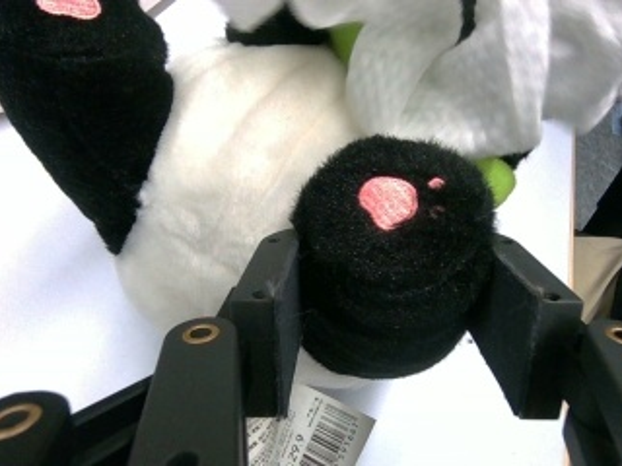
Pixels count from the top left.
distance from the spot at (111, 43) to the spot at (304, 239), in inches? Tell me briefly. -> That's roughly 2.4 in.
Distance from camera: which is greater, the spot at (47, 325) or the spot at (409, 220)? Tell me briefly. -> The spot at (47, 325) is farther.
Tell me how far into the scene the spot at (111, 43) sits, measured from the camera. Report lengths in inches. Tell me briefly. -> Close to 3.8 in.
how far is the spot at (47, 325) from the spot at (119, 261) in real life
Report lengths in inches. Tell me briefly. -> Around 3.1 in, point to point.
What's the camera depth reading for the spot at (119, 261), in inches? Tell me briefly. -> Somewhere near 5.6 in.
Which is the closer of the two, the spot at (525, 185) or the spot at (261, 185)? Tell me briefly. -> The spot at (261, 185), it seems.
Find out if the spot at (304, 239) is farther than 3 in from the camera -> Yep.
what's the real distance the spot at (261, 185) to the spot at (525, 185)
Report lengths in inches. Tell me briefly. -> approx 8.0 in
